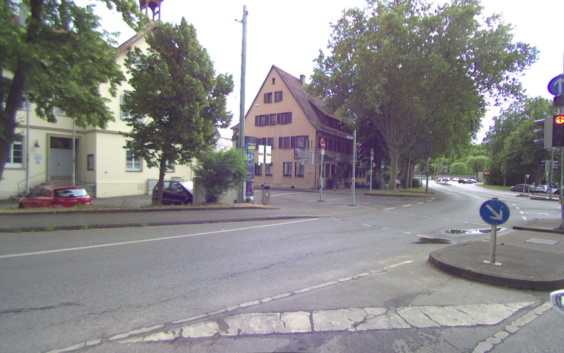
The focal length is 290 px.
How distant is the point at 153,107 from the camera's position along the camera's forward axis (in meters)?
10.8

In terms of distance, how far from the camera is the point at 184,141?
397 inches

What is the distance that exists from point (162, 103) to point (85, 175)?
15900mm

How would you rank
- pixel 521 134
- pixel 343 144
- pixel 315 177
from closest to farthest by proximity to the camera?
pixel 315 177, pixel 343 144, pixel 521 134

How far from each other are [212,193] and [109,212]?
3.68 meters

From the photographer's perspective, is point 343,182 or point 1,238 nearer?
point 1,238

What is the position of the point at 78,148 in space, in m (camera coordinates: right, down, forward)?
(-15.24, -2.12, 21.42)

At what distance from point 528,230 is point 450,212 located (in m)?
4.26

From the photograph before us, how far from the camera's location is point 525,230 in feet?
28.9

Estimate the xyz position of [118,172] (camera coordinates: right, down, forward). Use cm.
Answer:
(-1229, -42, 2145)

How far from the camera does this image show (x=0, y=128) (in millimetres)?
9937

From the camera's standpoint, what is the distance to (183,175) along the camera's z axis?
25441 mm

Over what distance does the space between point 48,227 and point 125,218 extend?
171cm

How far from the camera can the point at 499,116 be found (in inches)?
2866

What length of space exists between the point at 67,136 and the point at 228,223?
20.0m

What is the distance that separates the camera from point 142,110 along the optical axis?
32.6 ft

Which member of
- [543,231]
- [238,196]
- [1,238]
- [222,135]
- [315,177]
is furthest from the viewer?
[222,135]

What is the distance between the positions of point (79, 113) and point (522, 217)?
20815 millimetres

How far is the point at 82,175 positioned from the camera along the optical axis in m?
21.8

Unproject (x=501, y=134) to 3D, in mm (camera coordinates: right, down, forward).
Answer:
(54861, -10724, 72993)

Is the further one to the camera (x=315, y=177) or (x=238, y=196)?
(x=315, y=177)

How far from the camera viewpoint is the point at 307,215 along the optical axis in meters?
10.8

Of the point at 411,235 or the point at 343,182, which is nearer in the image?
the point at 411,235
